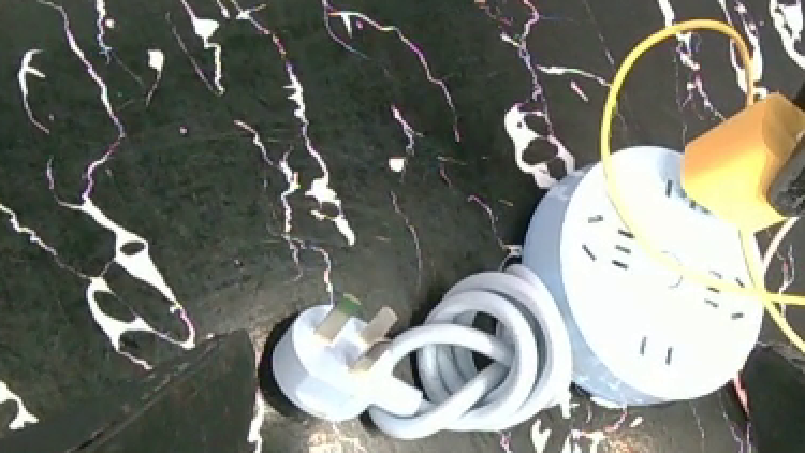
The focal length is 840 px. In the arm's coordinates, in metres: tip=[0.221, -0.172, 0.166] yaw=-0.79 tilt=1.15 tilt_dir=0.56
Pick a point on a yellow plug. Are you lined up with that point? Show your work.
Yellow plug: at (730, 166)
Spot straight below the gripper: (329, 392)
Error right in the image ≈ 0.126 m
Error up in the image ≈ 0.080 m
Image right, in the arm's axes = (cos(yaw), sin(yaw)) = (cos(-0.79), sin(-0.79)) = (0.704, -0.710)
Image up, in the arm's axes = (-sin(yaw), cos(yaw)) = (0.710, 0.704)
Move = error right * image right + error up * image up = 0.126 * (0.704, -0.710) + 0.080 * (0.710, 0.704) = (0.146, -0.033) m
New position = tip + move = (0.221, -0.172) + (0.146, -0.033) = (0.367, -0.205) m
Distance to move = sqrt(0.146^2 + (-0.033)^2) = 0.150 m
Lined up (within 0.02 m)? 0.150 >= 0.02, so no
